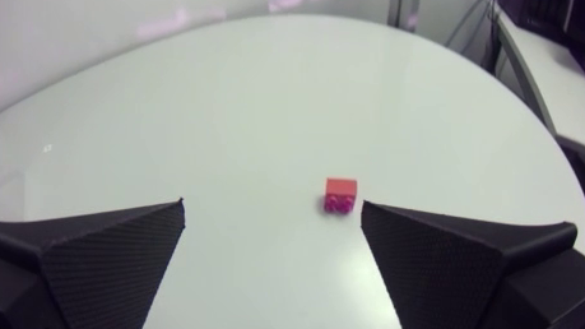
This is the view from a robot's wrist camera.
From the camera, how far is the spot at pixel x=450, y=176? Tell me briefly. It's roughly 0.32 metres from the lens.
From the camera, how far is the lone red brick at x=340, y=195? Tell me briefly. It's roughly 0.28 metres from the lens.
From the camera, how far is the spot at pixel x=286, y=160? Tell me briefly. It's roughly 0.35 metres from the lens.
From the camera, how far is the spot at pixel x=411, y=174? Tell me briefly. It's roughly 0.33 metres from the lens.
